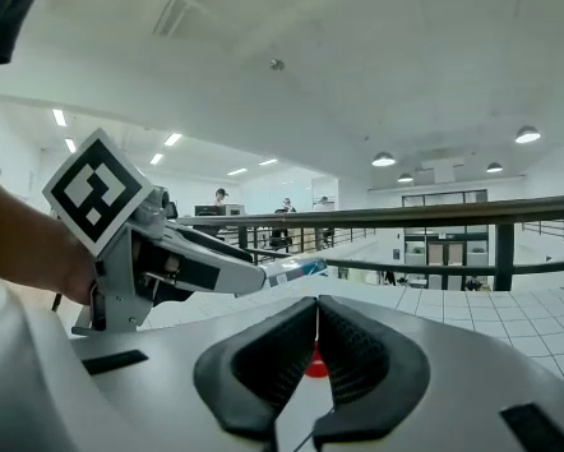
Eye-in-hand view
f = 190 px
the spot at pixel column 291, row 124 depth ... 363 centimeters
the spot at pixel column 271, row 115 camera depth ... 327 centimeters
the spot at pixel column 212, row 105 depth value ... 256 centimeters
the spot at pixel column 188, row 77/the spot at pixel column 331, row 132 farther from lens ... the spot at pixel column 331, row 132
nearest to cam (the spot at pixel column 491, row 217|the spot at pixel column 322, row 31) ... the spot at pixel column 491, row 217
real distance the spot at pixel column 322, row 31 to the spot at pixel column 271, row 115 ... 170 centimeters
